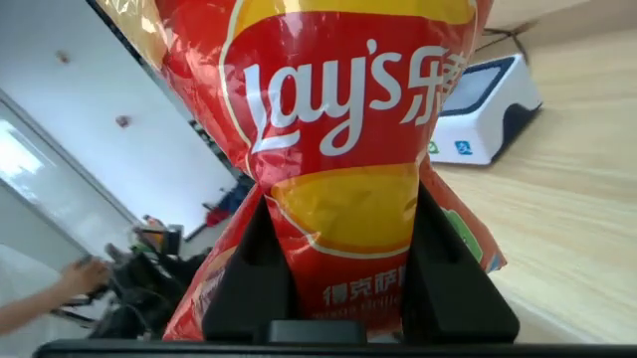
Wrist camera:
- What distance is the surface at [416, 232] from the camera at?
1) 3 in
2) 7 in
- 1)
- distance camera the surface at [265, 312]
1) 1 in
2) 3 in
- 2)
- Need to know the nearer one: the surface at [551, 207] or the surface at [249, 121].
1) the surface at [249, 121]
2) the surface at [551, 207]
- 1)
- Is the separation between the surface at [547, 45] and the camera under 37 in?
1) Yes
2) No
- 1)
